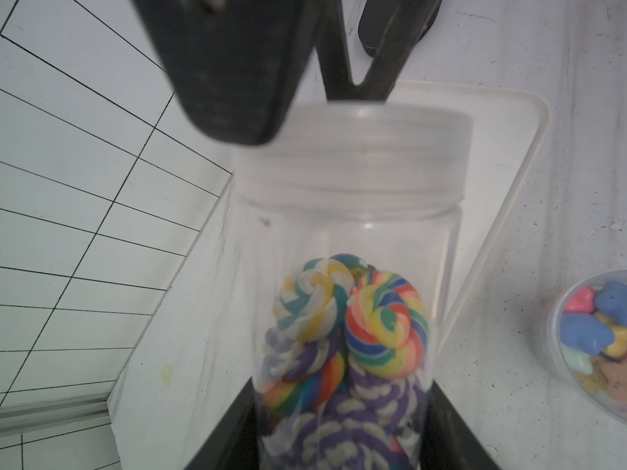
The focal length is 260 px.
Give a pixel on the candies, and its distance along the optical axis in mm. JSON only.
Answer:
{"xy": [353, 325], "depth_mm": 68}

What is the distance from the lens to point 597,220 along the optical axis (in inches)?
7.92

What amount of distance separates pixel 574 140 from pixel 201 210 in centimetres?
55.7

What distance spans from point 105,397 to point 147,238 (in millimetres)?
294

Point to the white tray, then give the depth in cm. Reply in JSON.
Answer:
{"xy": [517, 134], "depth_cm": 25.0}

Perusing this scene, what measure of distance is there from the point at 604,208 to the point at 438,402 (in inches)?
10.08

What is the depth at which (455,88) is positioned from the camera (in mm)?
299

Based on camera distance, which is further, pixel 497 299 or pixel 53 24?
pixel 53 24

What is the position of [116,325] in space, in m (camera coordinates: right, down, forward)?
(-0.371, 0.161, 0.538)

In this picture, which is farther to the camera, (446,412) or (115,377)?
(115,377)

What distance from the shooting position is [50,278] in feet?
1.462

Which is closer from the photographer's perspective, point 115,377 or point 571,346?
point 571,346

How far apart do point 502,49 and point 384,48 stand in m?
0.313

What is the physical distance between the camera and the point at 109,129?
0.409 m

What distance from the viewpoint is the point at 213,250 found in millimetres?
468

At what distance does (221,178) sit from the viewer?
537 millimetres

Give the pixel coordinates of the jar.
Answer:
(345, 244)

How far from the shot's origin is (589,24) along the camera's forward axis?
0.240m

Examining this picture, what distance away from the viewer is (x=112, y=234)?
1.541 feet

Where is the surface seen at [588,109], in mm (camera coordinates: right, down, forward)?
(256, -110, 223)
